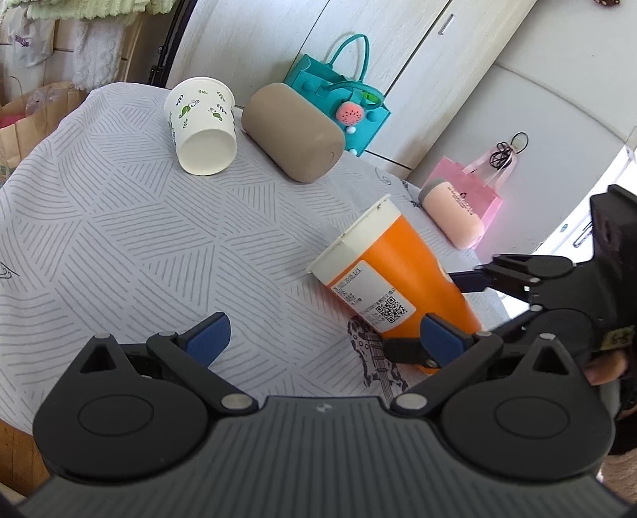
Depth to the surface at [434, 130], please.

43.9 in.

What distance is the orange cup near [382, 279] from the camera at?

7.2 in.

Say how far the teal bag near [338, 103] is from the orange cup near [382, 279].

26.1 in.

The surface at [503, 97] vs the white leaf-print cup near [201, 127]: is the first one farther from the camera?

Yes.

